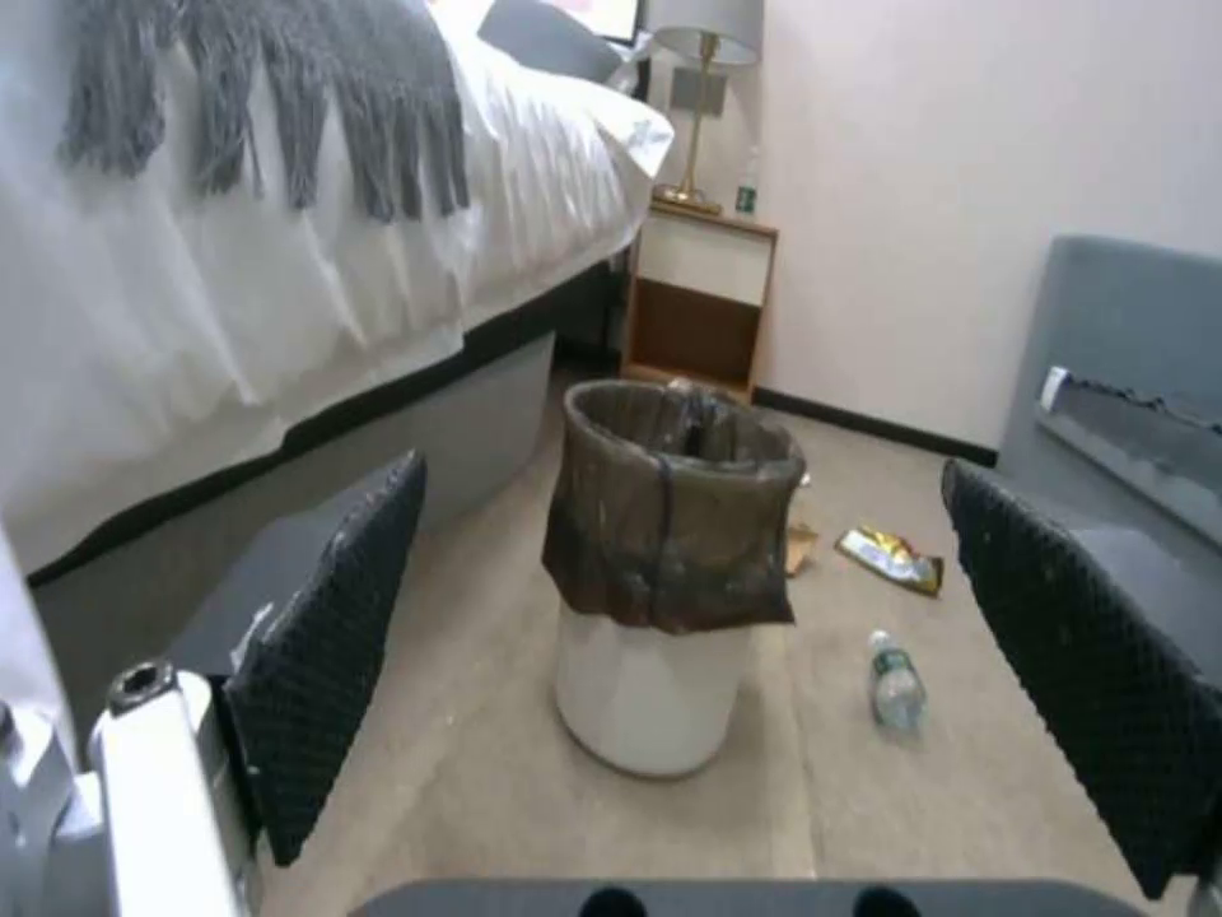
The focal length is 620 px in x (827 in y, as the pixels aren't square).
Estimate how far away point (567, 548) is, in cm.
58.4
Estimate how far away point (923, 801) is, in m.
0.65
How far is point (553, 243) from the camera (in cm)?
102.6
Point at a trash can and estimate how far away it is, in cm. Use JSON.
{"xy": [663, 545], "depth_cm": 52.7}
